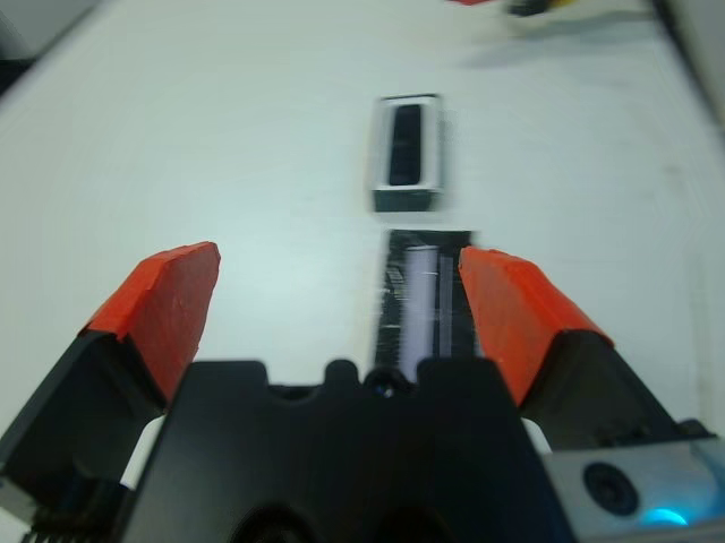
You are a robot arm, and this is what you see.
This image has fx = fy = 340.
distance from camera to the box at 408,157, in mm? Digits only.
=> 245
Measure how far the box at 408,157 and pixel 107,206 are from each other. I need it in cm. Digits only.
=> 25.9
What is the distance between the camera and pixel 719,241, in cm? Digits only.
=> 19.8
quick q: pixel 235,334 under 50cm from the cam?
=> Yes
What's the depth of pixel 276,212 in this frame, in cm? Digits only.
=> 26.7
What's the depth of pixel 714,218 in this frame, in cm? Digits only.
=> 20.5
